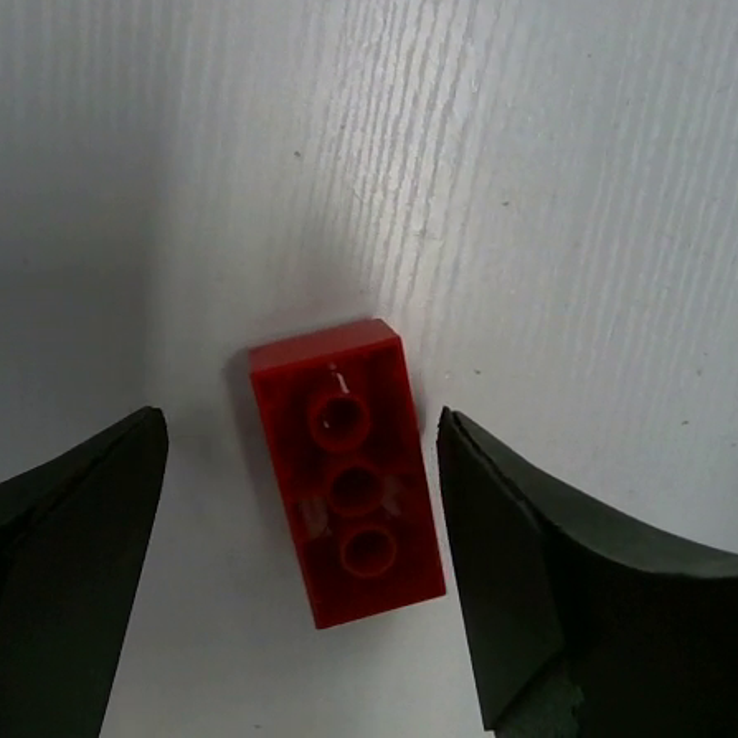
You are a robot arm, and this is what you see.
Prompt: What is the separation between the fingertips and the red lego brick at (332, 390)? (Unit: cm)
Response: 2 cm

